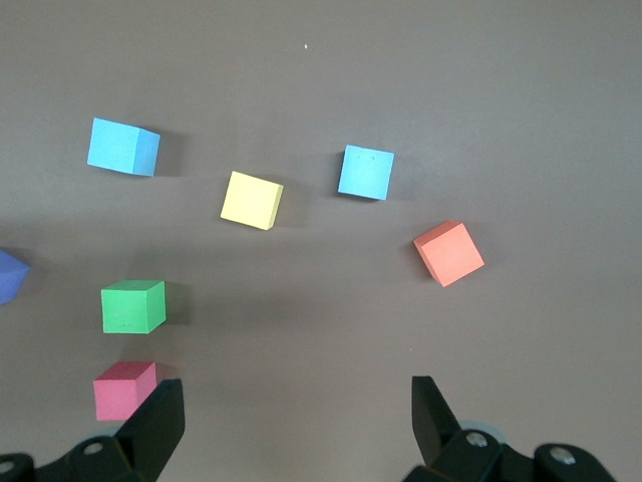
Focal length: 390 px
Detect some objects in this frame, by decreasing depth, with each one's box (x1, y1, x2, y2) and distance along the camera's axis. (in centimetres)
pink cube: [93, 362, 157, 421], 52.2 cm
green cube: [101, 280, 167, 334], 50.9 cm
orange cube: [413, 220, 485, 287], 49.6 cm
yellow cube: [221, 171, 283, 230], 49.0 cm
light blue cube: [338, 146, 394, 200], 48.7 cm
light blue cube: [87, 118, 160, 177], 48.3 cm

